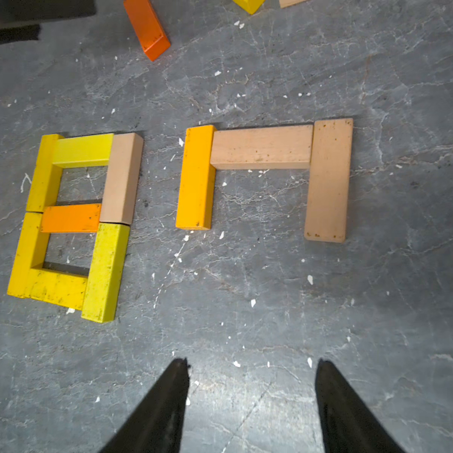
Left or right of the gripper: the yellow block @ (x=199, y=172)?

left

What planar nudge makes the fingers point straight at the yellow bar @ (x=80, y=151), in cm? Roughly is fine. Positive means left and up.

(20, 3)

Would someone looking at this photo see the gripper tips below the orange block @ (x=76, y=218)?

yes

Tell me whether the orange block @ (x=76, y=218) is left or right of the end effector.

left

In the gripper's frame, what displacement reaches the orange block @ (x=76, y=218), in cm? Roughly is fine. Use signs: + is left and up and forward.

(20, -3, 19)

